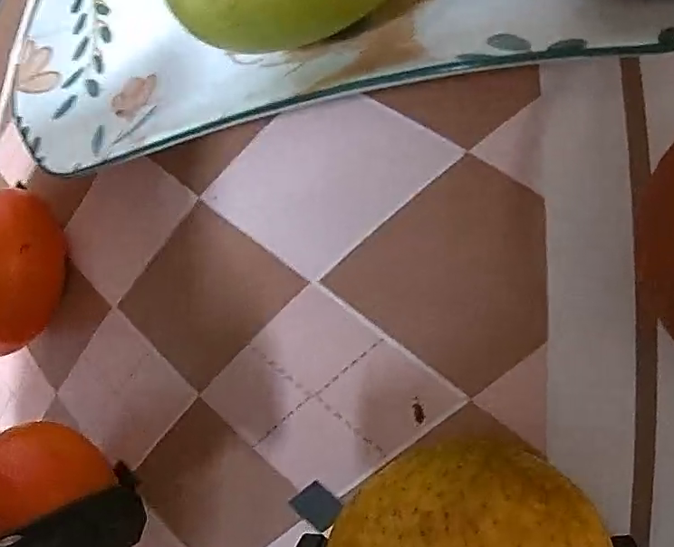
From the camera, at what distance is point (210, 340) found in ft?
0.539

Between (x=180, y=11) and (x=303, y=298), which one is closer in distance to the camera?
(x=180, y=11)

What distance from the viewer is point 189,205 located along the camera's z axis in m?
0.174

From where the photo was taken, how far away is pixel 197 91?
0.543 feet

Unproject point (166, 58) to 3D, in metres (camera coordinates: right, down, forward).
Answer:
(-0.062, -0.076, 0.180)

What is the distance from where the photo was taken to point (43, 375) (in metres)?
0.210

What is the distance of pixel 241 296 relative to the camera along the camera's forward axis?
0.526 ft

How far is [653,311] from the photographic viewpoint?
10.8cm

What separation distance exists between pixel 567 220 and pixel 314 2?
2.95 inches

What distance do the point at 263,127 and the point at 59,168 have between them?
0.071 meters

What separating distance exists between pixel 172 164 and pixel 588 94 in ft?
0.418

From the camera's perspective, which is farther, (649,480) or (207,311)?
(207,311)

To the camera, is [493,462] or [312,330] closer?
[493,462]

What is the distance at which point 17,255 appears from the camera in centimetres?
17.6

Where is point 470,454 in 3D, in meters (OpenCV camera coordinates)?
(0.023, 0.031, 0.090)

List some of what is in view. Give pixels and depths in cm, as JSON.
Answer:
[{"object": "plate", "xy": [325, 79], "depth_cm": 12.5}]

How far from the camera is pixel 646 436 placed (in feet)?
0.344

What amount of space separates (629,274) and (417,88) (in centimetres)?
7.2
